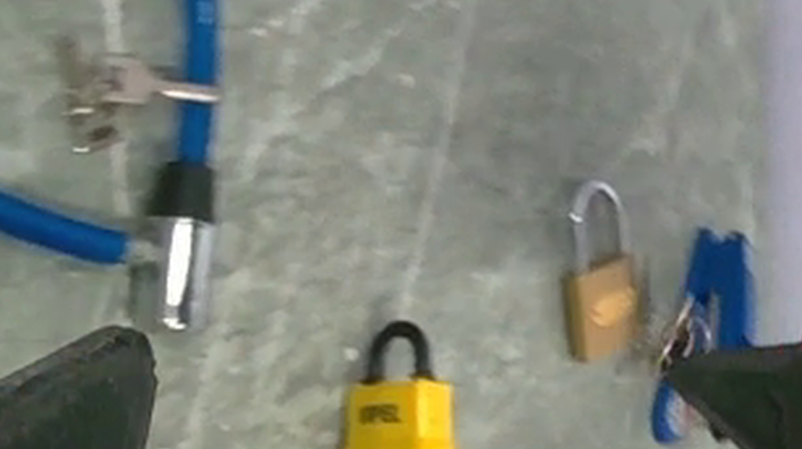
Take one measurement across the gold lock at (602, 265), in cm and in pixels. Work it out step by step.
True size: about 10.6 cm
Endpoints: (602, 181), (602, 356)
Apparent size = 356 - 181 = 175 px
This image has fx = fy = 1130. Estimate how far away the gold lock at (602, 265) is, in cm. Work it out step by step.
Depth = focal length * true size / apparent size = 1130 * 10.6 / 175 = 68.4 cm
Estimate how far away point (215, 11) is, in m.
0.424
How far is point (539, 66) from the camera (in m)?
0.627
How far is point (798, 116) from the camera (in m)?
0.933
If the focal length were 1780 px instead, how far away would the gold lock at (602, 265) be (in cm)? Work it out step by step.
Depth = focal length * true size / apparent size = 1780 * 10.6 / 175 = 107.8 cm
